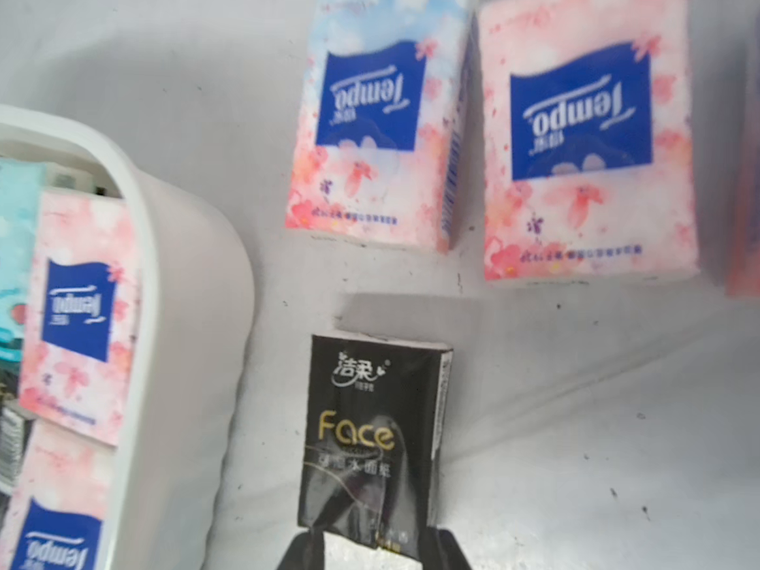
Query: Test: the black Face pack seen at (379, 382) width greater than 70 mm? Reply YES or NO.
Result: NO
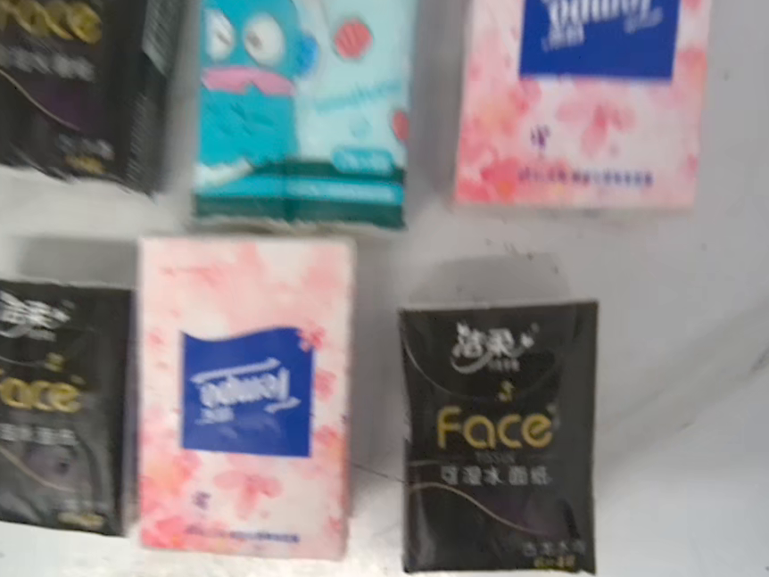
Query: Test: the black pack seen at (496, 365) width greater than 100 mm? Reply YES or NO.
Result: NO
